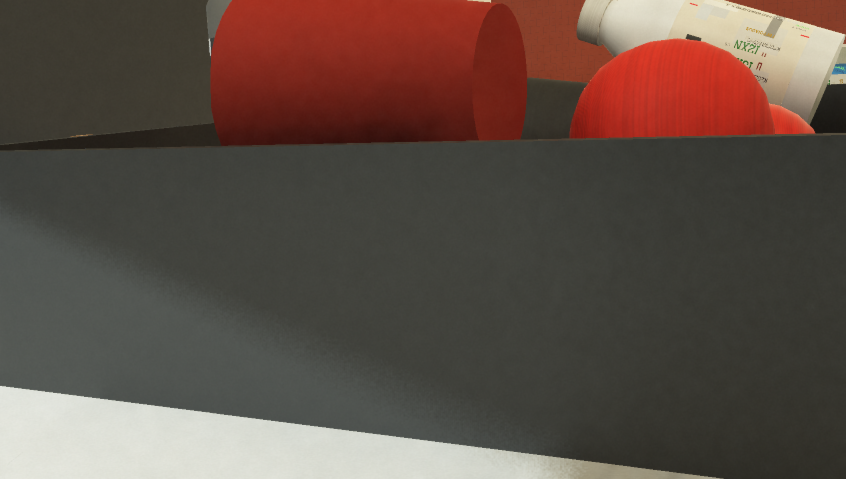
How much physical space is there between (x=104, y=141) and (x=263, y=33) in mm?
90

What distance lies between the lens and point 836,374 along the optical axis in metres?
0.187

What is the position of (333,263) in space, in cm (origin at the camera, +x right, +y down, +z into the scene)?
(-2.3, 0.6, 23.2)

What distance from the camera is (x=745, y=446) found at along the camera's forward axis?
197mm

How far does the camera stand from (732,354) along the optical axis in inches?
7.65

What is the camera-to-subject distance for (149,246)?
25.6 centimetres

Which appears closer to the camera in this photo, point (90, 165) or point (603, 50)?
point (90, 165)

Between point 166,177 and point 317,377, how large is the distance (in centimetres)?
6.9

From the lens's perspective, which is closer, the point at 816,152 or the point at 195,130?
the point at 816,152

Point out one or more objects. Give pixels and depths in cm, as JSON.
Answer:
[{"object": "cup", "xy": [367, 72], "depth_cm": 30.2}]

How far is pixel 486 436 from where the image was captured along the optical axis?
222mm

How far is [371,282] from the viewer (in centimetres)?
22.8

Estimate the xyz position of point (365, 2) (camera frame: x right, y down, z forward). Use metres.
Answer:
(-0.020, -0.082, 0.316)

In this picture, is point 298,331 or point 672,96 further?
point 672,96

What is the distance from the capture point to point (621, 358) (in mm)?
205

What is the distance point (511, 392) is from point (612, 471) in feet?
0.096

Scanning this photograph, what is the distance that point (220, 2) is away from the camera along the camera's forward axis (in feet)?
1.841

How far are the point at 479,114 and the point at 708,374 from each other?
132 millimetres
